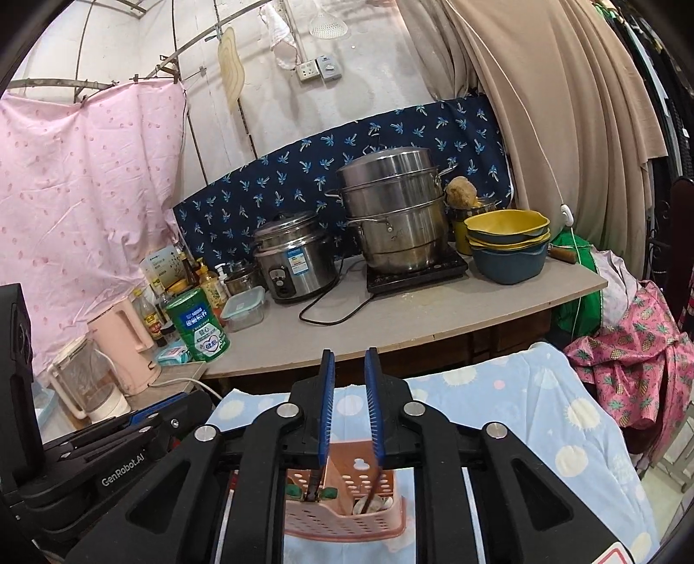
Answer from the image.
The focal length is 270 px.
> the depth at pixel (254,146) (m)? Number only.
1.01
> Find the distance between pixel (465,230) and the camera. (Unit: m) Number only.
0.77
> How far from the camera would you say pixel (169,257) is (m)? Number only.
1.02
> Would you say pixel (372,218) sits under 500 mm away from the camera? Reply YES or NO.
NO
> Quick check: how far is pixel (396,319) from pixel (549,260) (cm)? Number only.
50
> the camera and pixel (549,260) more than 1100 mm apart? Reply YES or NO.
NO
